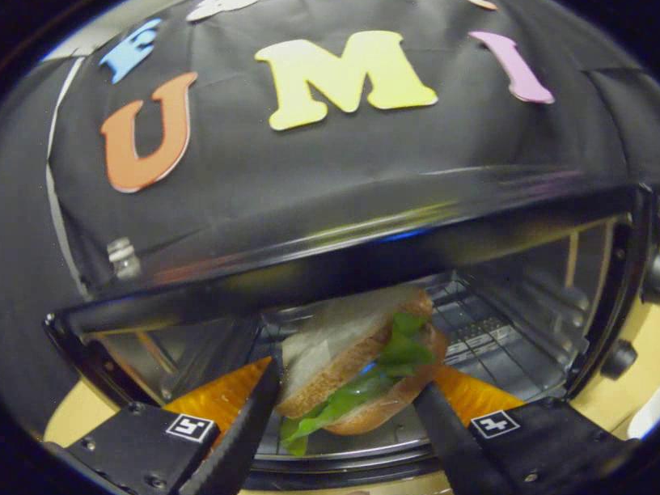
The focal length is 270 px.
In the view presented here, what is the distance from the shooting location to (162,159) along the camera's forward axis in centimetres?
48.0

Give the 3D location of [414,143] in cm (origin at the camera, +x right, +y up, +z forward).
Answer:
(17.5, 24.8, 48.2)

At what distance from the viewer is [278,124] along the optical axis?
1.538 ft

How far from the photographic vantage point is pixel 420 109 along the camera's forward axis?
1.514 ft

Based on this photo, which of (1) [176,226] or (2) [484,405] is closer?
(2) [484,405]

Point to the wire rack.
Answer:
(498, 340)

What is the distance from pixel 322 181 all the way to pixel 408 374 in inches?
17.81

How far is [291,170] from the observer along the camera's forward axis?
488 mm

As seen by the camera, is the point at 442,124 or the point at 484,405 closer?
the point at 484,405

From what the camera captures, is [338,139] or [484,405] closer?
[484,405]

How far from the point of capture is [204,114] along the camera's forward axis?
0.457 meters

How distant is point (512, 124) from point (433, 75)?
0.230 metres

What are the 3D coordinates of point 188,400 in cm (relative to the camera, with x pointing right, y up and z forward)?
(-6.1, -7.4, 8.1)

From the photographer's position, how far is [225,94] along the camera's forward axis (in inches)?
17.48

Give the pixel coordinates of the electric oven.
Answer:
[328,263]

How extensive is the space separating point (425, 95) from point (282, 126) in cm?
32.2

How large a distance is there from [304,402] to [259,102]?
0.575m

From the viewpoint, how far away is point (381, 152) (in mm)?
489

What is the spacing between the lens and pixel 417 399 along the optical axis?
0.345ft

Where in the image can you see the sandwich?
(357, 368)
